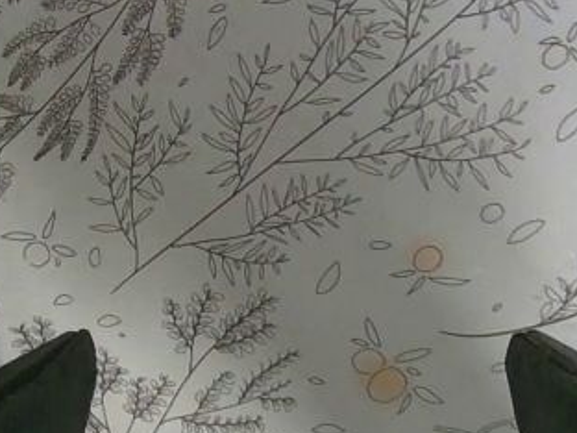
What's the distance to point (113,76) from the camera position?
about 0.205 m
Give me the depth of point (274,169).
about 0.208 m
What's the depth of point (89,197) in this frame?
about 0.214 m
